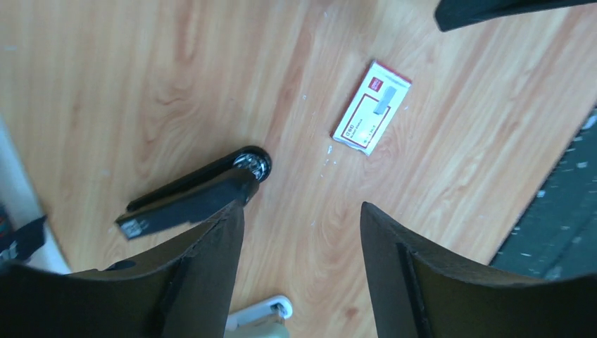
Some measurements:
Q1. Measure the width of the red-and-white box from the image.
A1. 0.038m

